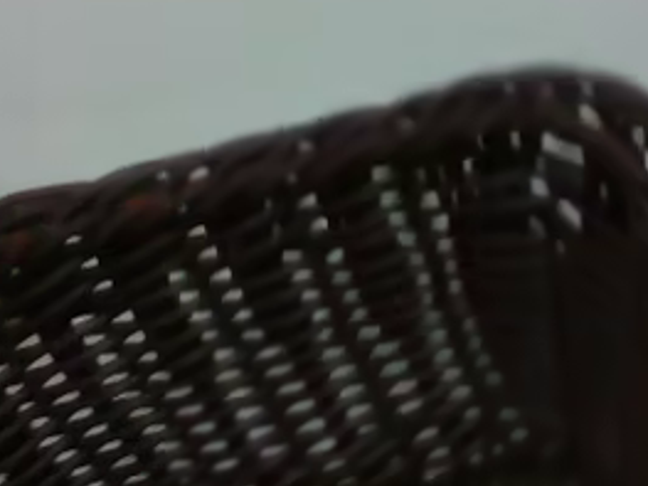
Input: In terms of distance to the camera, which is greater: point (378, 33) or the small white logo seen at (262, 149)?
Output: Small white logo not found
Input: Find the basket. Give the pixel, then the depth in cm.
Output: (356, 405), 36.1 cm
